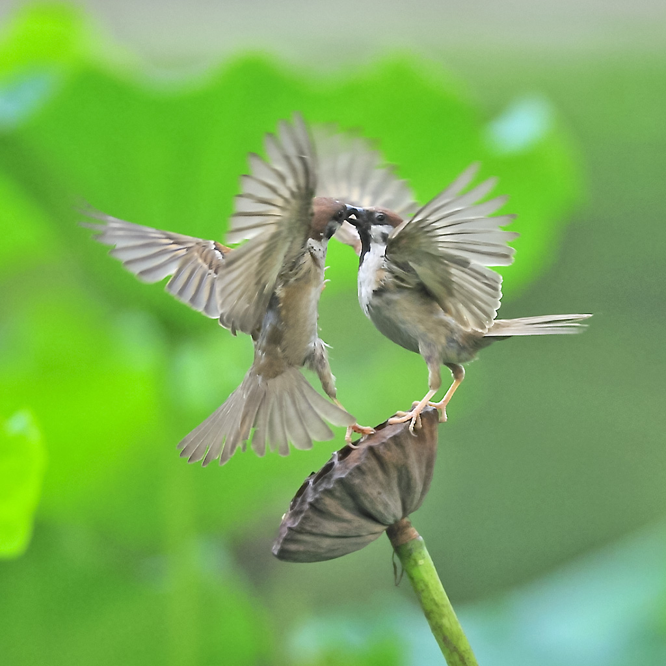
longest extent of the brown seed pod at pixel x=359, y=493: 9 cm.
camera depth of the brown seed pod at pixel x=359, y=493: 55 cm.
